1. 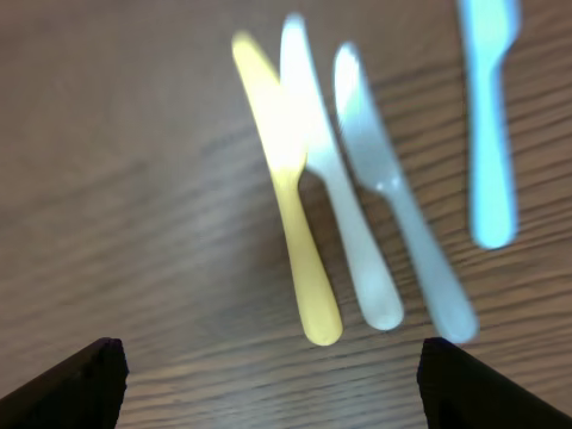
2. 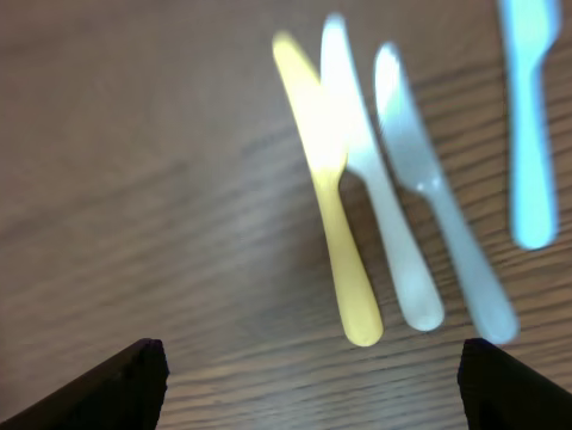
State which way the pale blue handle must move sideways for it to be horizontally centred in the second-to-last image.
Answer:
Left.
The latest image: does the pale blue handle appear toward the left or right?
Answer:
Right.
